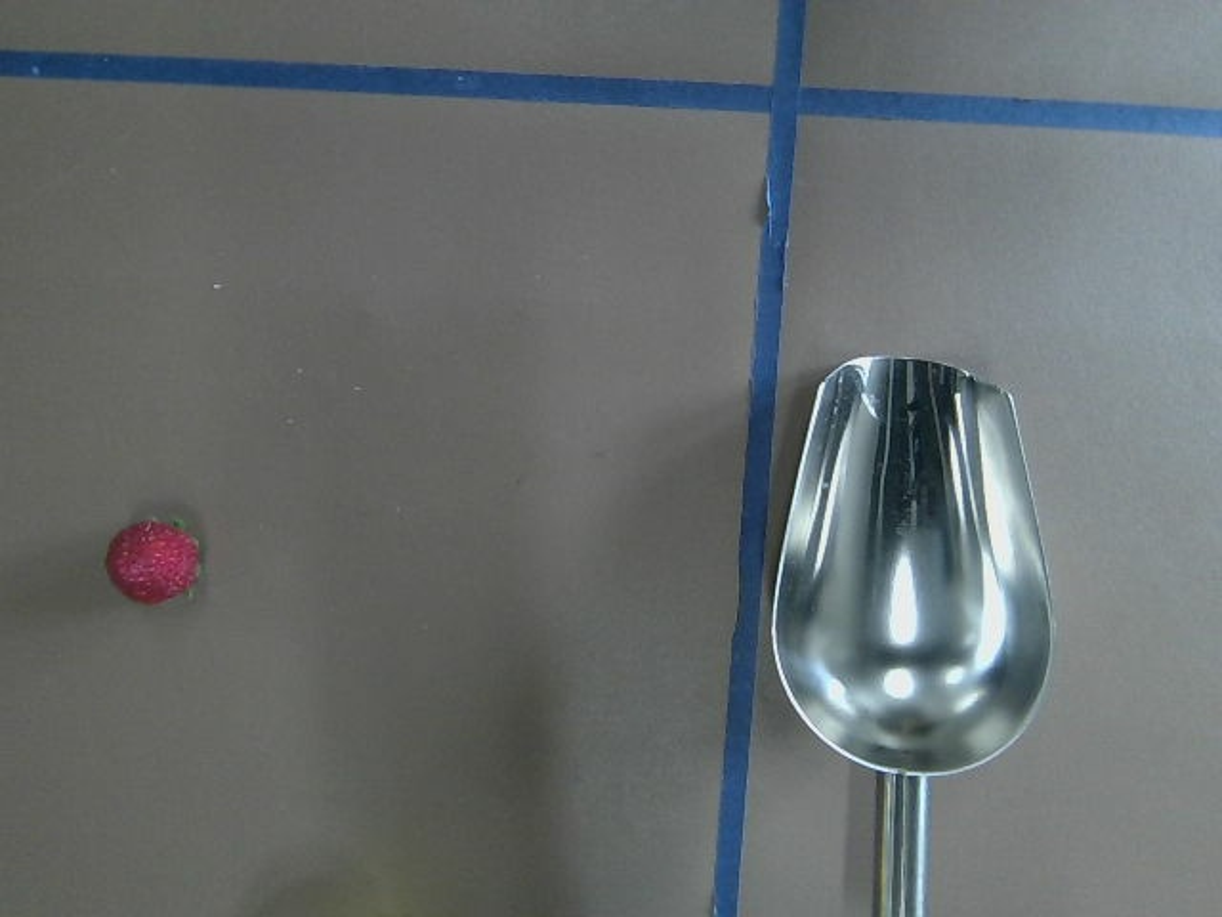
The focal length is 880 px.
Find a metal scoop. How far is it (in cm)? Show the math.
Pixel: (913, 575)
Opposite edges: (772, 637), (1051, 637)
Span in pixels = 1051 - 772 = 279 px
Real span: about 9.7 cm
Depth = focal length * real span / span in pixels = 880 * 9.7 / 279 = 30.6 cm
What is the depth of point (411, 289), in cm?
33.9
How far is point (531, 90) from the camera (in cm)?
33.2
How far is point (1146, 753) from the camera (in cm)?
34.6
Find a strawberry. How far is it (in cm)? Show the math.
Pixel: (153, 562)
Opposite edges: (153, 520), (153, 604)
Span in pixels = 604 - 520 = 84 px
Real span: about 3.2 cm
Depth = focal length * real span / span in pixels = 880 * 3.2 / 84 = 33.5 cm
